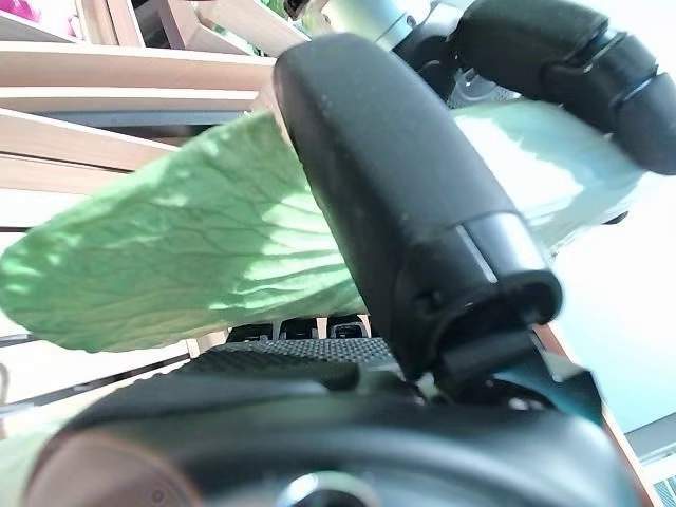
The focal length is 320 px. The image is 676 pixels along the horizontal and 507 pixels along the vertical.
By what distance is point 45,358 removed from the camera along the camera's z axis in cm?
32.0

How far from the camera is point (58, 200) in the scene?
1.351 ft

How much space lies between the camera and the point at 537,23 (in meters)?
0.106

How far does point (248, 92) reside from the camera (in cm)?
49.7

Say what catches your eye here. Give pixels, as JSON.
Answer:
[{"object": "green leaf", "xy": [180, 255]}]

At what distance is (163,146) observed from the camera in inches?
17.01
